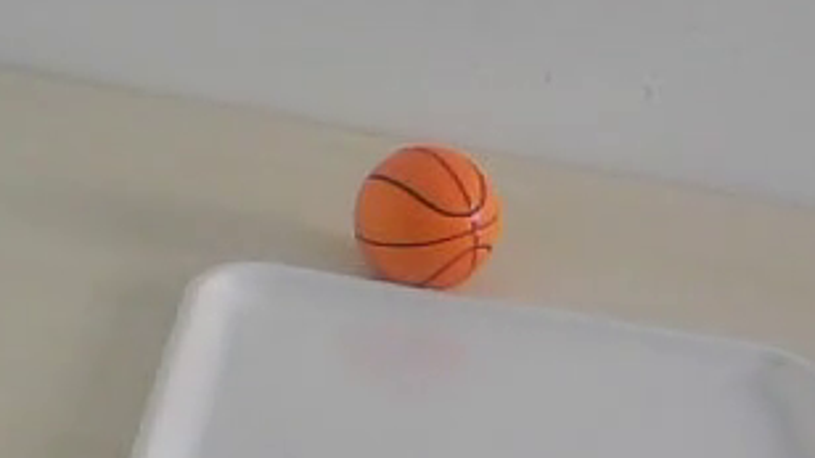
1. I need the width of the orange ball.
It measures about 6 centimeters.
2. What depth does the camera see the orange ball at?
Roughly 51 centimeters.
